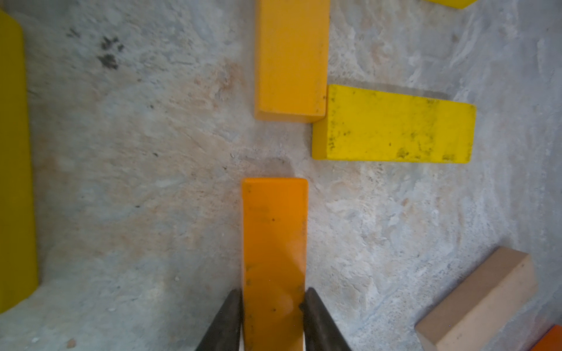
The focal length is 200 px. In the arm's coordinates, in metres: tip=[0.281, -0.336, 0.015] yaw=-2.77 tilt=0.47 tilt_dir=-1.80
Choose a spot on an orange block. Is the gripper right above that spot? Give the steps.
Orange block: pixel (272, 337)
Going straight down, the gripper lands at: (273, 294)
Error right in the picture ~ -0.004 m
Error up in the picture ~ -0.010 m
Picture right, in the arm's axes = (cos(yaw), sin(yaw)) = (cos(-2.77), sin(-2.77)) = (-0.932, -0.363)
Picture up, in the arm's axes = (-sin(yaw), cos(yaw)) = (0.363, -0.932)
Move = error right * picture right + error up * picture up = -0.004 * (-0.932, -0.363) + (-0.010) * (0.363, -0.932) = (0.000, 0.011) m
Target = tip + move = (0.281, -0.336) + (0.000, 0.011) = (0.281, -0.325) m
Length of the move = sqrt(0.000**2 + 0.011**2) = 0.011 m
Lined up (within 0.02 m)? 0.011 < 0.02, so yes
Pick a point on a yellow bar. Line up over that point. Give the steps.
Yellow bar: pixel (375, 126)
Going straight down, the gripper lands at: (273, 294)
Error right in the picture ~ 0.046 m
Error up in the picture ~ 0.074 m
Picture right, in the arm's axes = (cos(yaw), sin(yaw)) = (cos(-2.77), sin(-2.77)) = (-0.932, -0.363)
Picture up, in the arm's axes = (-sin(yaw), cos(yaw)) = (0.363, -0.932)
Move = error right * picture right + error up * picture up = 0.046 * (-0.932, -0.363) + 0.074 * (0.363, -0.932) = (-0.016, -0.086) m
Target = tip + move = (0.281, -0.336) + (-0.016, -0.086) = (0.265, -0.422) m
Length of the move = sqrt((-0.016)**2 + (-0.086)**2) = 0.087 m
Lined up to begin with (within 0.02 m)? 0.087 >= 0.02, so no
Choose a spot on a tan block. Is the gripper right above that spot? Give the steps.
Tan block: pixel (461, 324)
Going straight down, the gripper lands at: (273, 294)
Error right in the picture ~ 0.117 m
Error up in the picture ~ -0.034 m
Picture right, in the arm's axes = (cos(yaw), sin(yaw)) = (cos(-2.77), sin(-2.77)) = (-0.932, -0.363)
Picture up, in the arm's axes = (-sin(yaw), cos(yaw)) = (0.363, -0.932)
Move = error right * picture right + error up * picture up = 0.117 * (-0.932, -0.363) + (-0.034) * (0.363, -0.932) = (-0.121, -0.011) m
Target = tip + move = (0.281, -0.336) + (-0.121, -0.011) = (0.160, -0.347) m
Length of the move = sqrt((-0.121)**2 + (-0.011)**2) = 0.121 m
Lined up (within 0.02 m)? 0.121 >= 0.02, so no
